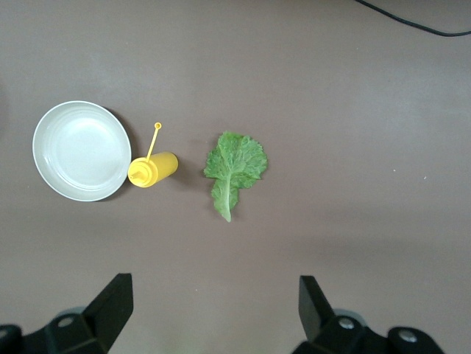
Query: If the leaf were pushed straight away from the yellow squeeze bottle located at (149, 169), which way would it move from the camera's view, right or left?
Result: right
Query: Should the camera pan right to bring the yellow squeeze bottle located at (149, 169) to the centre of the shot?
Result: no
